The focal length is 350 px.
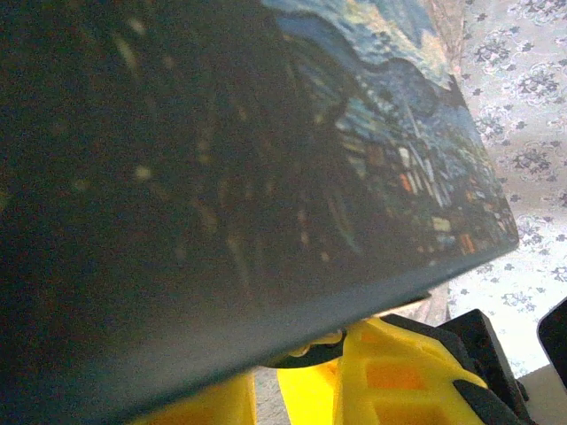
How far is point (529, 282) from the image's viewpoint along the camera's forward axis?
1.843ft

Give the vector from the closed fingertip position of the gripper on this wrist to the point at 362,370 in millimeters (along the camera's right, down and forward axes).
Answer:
(14, -4, -24)

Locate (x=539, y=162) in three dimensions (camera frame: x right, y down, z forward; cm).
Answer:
(39.1, -7.9, 53.5)

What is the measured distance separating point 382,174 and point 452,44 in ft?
1.616

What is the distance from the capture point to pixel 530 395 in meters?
0.137

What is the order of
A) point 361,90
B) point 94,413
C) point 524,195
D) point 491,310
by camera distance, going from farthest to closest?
point 491,310 > point 524,195 > point 361,90 > point 94,413

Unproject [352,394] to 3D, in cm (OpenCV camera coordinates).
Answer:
(1.1, 3.1, 5.8)

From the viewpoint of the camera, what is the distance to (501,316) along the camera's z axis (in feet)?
1.942

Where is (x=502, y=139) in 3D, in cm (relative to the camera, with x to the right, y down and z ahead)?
(35.0, -12.0, 56.1)

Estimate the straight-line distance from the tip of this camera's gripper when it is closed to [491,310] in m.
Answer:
0.634

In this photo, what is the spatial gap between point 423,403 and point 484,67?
2.118ft

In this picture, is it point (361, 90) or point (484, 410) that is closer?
point (484, 410)

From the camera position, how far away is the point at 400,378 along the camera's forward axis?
0.067 meters

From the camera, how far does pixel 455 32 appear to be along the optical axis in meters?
0.483

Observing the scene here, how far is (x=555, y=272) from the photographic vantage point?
54.0 cm

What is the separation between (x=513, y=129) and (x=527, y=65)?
0.318 feet

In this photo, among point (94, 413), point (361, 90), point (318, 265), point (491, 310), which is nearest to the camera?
point (94, 413)

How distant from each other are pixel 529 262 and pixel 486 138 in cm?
21.4

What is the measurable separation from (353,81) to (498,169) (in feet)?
1.925

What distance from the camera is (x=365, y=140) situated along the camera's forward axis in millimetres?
84

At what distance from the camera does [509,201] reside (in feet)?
1.853

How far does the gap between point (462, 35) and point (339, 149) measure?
566mm

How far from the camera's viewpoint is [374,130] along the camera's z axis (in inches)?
3.46

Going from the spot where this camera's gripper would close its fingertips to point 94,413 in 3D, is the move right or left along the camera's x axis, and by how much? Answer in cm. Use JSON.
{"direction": "left", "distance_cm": 2.2}

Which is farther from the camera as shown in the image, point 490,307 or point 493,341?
point 490,307

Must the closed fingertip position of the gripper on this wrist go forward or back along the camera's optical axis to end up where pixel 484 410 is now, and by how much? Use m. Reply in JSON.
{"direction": "back", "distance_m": 0.039}

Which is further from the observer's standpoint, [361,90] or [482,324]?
[482,324]
